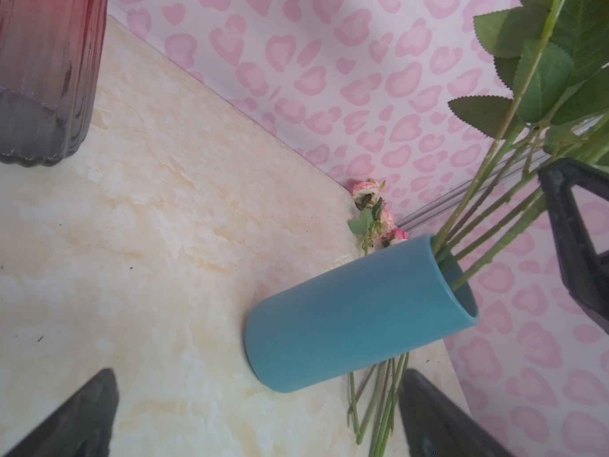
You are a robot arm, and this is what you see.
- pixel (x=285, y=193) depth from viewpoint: 56.4 cm
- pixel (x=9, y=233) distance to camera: 20.6 cm
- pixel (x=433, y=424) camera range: 8.5 cm
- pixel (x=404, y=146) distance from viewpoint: 78.4 cm
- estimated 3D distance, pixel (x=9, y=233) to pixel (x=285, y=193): 41.5 cm
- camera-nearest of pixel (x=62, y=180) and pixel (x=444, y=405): pixel (x=444, y=405)
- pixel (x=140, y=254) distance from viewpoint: 28.7 cm
